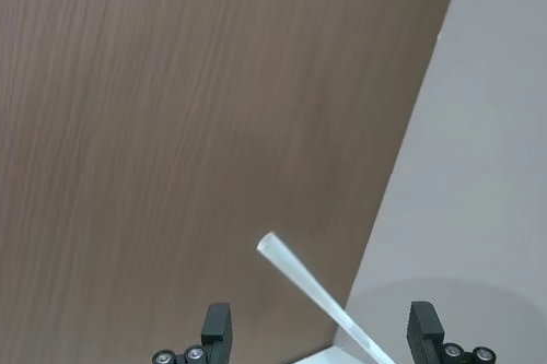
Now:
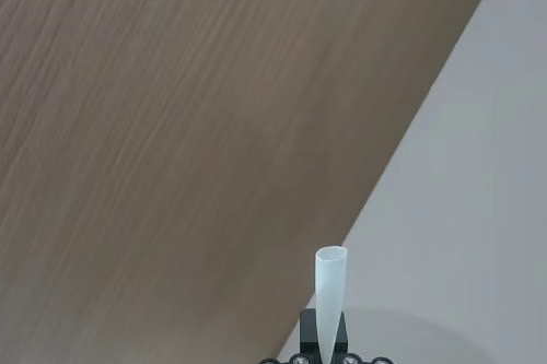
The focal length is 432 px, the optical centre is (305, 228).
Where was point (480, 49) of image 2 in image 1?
[472, 9]
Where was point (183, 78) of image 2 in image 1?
[189, 114]
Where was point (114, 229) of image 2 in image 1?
[160, 249]
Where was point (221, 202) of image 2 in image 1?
[247, 209]
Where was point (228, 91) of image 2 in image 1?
[230, 114]
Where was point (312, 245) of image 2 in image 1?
[344, 229]
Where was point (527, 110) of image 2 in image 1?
[529, 59]
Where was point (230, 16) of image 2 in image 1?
[217, 52]
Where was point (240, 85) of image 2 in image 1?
[240, 106]
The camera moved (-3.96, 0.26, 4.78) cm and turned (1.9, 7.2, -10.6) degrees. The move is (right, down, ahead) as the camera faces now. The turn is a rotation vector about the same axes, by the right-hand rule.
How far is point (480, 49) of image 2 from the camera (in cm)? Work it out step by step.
Match in image 1: (472, 9)
Lens distortion: small
Without the rotation = (472, 9) rotated by (-1.9, -7.2, 10.6) degrees = (444, 63)
Disparity in x = 444 - 480 = -36 px
Pixels from centre = 444 - 305 = 139 px
Depth = (focal length * move right - pixels from centre * move ahead) / disparity = (432 * (-3.96) - 139 * 4.78) / (-36) = (-1710.72 - 664.42) / (-36) = -2375.14 / (-36) = 66.0 cm
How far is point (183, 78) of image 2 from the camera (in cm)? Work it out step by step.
Match in image 1: (189, 114)
Lens distortion: small
Without the rotation = (189, 114) rotated by (-1.9, -7.2, 10.6) degrees = (153, 100)
Disparity in x = 153 - 183 = -30 px
Pixels from centre = 153 - 305 = -152 px
Depth = (focal length * move right - pixels from centre * move ahead) / disparity = (432 * (-3.96) - (-152) * 4.78) / (-30) = (-1710.72 - (-726.56)) / (-30) = -984.16 / (-30) = 32.8 cm
